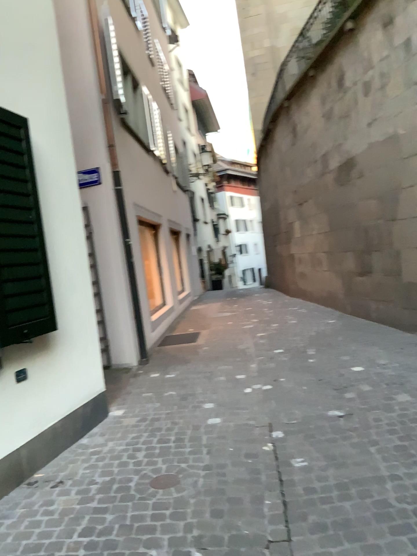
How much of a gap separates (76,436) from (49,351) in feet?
2.33

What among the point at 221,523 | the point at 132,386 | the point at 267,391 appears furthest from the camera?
the point at 132,386

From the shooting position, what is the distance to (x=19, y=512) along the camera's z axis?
256 cm

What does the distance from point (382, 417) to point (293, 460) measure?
0.84 metres

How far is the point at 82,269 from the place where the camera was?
13.2 feet

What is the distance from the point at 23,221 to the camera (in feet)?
10.1

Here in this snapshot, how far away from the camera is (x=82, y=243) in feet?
13.3

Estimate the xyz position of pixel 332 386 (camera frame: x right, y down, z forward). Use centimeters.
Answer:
(110, 101, 410)

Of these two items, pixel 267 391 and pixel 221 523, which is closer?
pixel 221 523

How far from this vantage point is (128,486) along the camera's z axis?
2762 mm

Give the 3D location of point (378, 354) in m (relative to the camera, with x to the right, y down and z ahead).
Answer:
(1.76, 0.85, 4.80)

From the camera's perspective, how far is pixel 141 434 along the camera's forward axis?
3555 millimetres

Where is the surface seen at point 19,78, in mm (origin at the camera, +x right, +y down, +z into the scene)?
(-1371, -1413, 3393)

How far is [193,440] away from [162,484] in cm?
62

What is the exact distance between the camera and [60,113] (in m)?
3.92

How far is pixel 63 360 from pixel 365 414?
7.51 feet

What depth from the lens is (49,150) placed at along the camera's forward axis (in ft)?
12.1

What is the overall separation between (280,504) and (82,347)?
2.08 metres

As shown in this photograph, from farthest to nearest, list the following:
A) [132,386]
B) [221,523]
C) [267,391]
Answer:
1. [132,386]
2. [267,391]
3. [221,523]

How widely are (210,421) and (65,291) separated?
5.09ft

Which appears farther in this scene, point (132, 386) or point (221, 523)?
point (132, 386)

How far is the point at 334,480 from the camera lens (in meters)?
2.62
